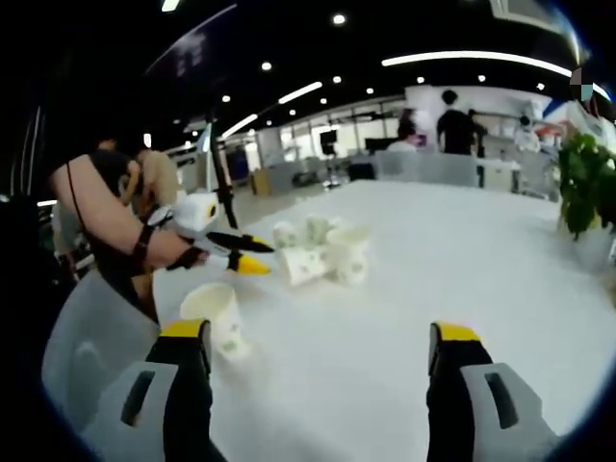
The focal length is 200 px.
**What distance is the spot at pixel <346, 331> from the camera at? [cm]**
24.8

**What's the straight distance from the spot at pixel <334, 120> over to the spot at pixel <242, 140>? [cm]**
269.8

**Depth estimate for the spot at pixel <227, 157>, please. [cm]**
523.6

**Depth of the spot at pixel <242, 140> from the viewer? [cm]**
515.4

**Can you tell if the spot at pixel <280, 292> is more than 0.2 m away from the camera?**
yes

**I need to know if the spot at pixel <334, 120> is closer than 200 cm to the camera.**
no

